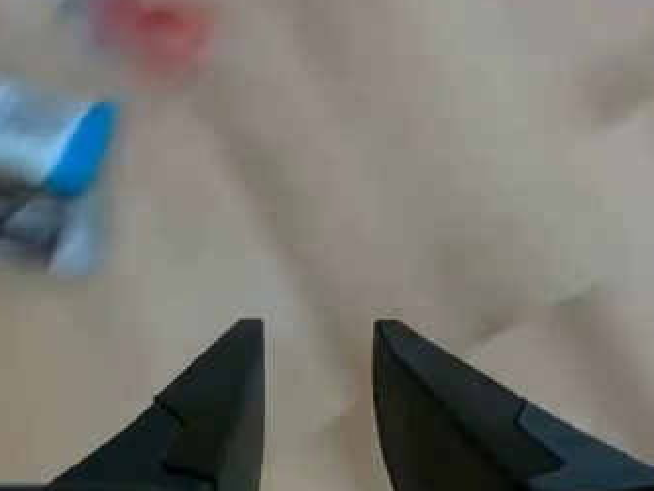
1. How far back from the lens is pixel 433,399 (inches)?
Maybe 3.1 in.
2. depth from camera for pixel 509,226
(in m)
About 0.217 m.
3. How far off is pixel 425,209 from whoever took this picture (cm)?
Estimated at 21.9 cm.
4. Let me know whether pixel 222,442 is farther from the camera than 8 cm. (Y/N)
N
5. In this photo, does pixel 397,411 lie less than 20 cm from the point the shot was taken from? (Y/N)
Y
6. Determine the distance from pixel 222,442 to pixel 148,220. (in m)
Close to 0.170 m.
